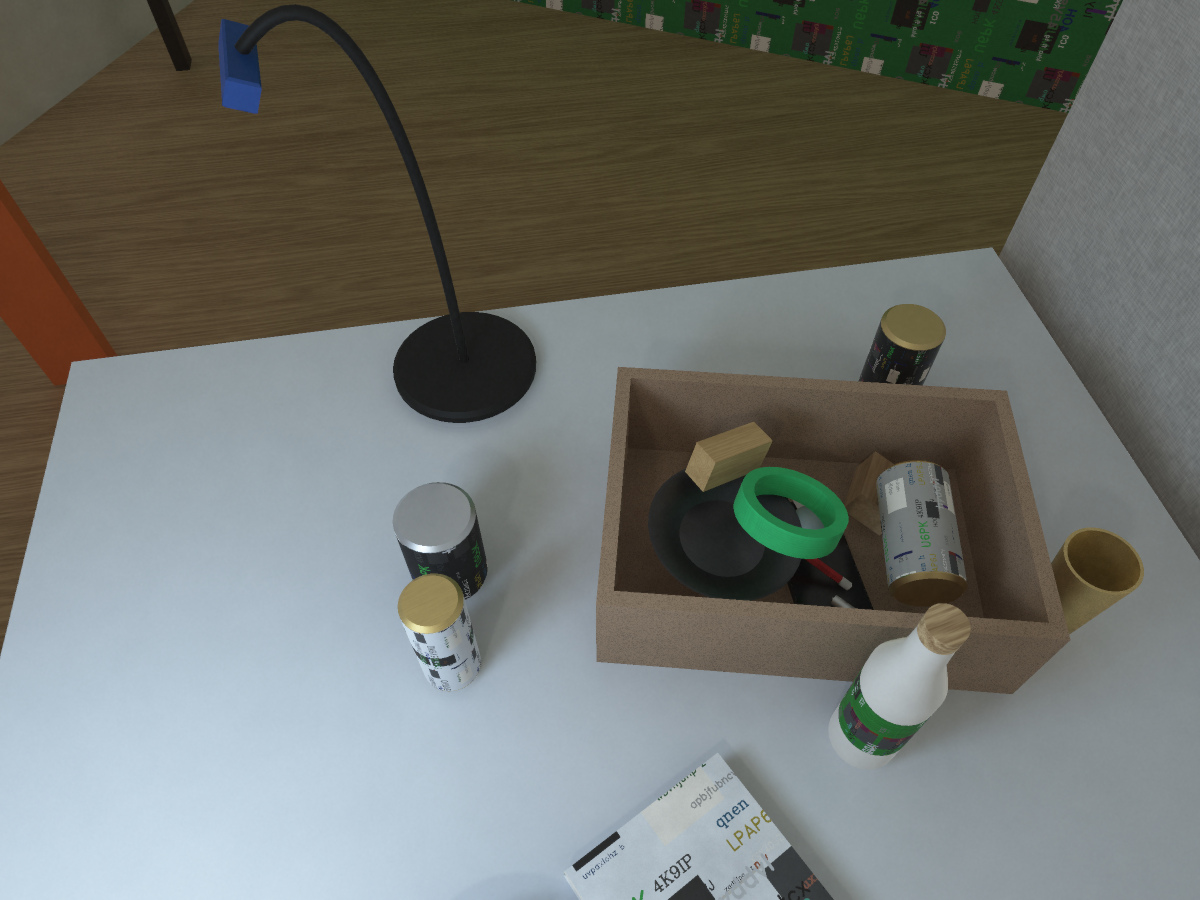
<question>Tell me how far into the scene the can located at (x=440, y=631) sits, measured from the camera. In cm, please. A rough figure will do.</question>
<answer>68 centimetres.</answer>
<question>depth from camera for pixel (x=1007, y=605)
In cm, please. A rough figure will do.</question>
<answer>78 centimetres.</answer>
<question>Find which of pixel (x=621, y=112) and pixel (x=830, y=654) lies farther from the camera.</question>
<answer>Pixel (x=621, y=112).</answer>
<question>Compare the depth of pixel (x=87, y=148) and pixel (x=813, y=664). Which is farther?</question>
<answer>Pixel (x=87, y=148).</answer>
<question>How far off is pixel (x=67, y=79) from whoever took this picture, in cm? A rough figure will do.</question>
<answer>278 centimetres.</answer>
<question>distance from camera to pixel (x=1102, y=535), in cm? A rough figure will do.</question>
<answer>76 centimetres.</answer>
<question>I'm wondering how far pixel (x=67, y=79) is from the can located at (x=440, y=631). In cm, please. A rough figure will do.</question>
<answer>294 centimetres.</answer>
